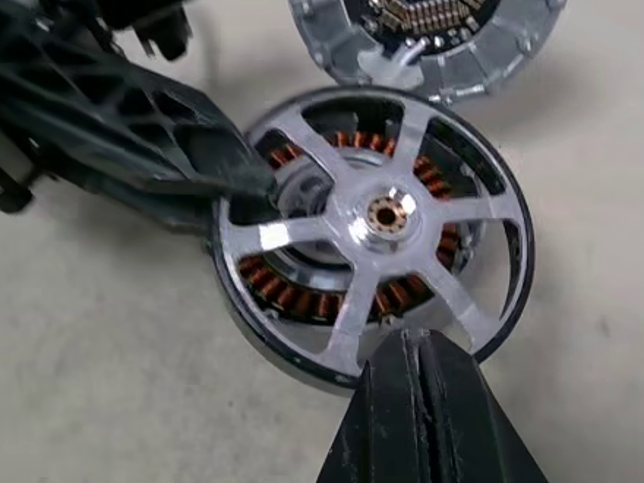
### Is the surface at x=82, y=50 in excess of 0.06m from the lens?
Yep

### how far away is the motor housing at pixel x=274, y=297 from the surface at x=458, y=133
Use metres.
0.073

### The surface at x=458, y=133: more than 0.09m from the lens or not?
Yep

